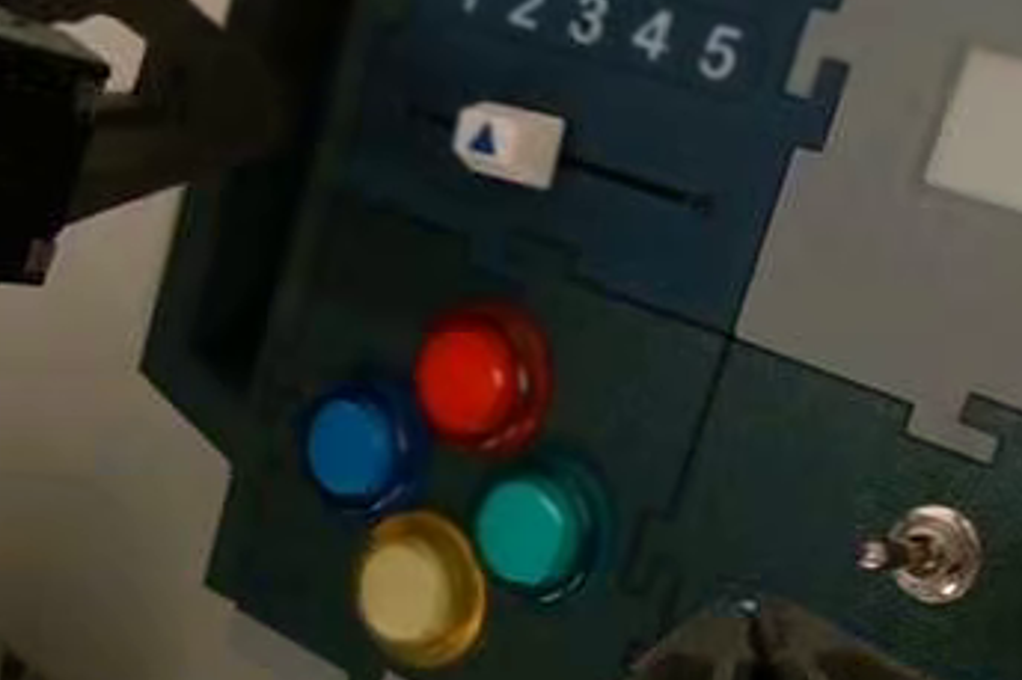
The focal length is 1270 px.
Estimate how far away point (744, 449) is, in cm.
23.9
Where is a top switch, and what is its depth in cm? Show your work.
Location: (931, 559)
Edges: (892, 528), (976, 578)
Span in pixels = sqrt((976 - 892)**2 + (578 - 528)**2) = 98 px
True span ~ 1.7 cm
Depth = focal length * true span / span in pixels = 1270 * 1.7 / 98 = 22.0 cm
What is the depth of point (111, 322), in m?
0.422
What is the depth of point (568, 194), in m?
0.255
